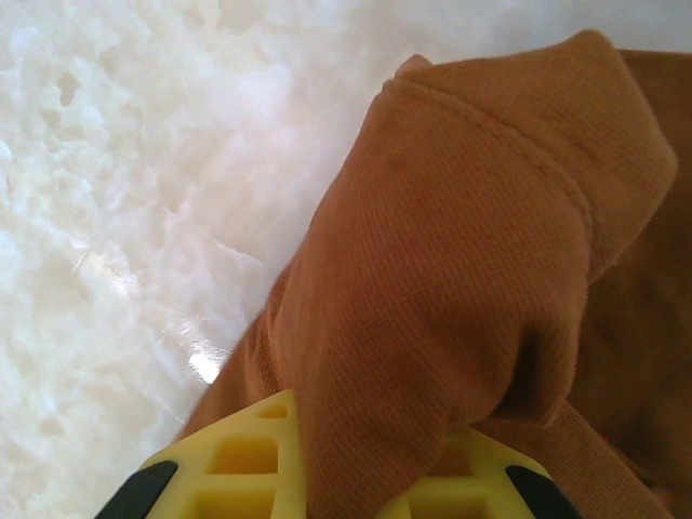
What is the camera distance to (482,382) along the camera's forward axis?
0.061m

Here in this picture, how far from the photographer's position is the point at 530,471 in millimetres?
63

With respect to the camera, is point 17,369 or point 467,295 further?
point 17,369

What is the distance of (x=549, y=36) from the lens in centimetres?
14.7

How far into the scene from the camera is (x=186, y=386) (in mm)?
186

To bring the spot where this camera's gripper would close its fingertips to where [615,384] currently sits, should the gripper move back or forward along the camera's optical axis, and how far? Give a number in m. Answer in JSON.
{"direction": "forward", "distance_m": 0.048}

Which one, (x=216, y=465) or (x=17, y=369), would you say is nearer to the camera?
(x=216, y=465)

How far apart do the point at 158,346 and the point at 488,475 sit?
0.162 m

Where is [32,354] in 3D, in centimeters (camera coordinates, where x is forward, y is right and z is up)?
(20.1, -14.6, -4.3)

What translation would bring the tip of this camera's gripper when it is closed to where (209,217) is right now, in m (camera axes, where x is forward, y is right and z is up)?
(0.084, -0.055, 0.053)

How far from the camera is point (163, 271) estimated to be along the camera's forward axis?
184 mm

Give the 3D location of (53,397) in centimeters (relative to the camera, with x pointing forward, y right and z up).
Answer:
(20.1, -13.6, -6.4)

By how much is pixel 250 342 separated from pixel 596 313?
0.419 feet

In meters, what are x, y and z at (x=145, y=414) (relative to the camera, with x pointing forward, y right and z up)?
(0.192, -0.088, -0.069)

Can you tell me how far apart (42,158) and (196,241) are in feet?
0.276

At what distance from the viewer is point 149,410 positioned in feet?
0.627

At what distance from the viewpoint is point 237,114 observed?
0.171m

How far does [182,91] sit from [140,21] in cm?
3.5

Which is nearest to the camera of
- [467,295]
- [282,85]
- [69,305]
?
[467,295]

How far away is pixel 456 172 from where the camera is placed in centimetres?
6.3

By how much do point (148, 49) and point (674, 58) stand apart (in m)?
0.192

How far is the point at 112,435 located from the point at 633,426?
21.3 centimetres

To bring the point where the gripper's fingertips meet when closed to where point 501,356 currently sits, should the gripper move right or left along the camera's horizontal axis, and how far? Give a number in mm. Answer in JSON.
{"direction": "right", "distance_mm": 22}

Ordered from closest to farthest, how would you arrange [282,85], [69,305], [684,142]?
[684,142] → [282,85] → [69,305]

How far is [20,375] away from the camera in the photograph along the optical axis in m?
0.203

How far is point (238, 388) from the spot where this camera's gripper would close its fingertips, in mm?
90

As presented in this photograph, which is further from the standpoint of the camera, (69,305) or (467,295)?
(69,305)
